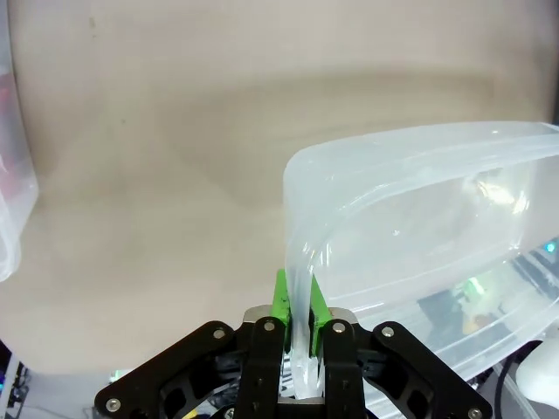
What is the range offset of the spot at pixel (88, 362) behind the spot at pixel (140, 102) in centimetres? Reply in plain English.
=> The gap is 14.0 cm.
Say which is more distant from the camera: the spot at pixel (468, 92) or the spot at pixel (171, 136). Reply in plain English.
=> It would be the spot at pixel (468, 92).
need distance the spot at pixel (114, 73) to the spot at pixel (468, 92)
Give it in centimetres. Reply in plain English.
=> About 36.2 cm, straight-line.
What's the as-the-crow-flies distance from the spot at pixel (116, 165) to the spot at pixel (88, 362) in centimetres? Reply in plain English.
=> roughly 32.2 cm
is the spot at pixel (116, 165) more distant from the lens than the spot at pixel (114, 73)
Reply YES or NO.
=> YES.
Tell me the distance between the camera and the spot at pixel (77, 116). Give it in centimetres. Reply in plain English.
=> Estimated at 22.4 cm.
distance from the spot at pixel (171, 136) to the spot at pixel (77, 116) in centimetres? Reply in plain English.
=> That's roughly 8.9 cm.
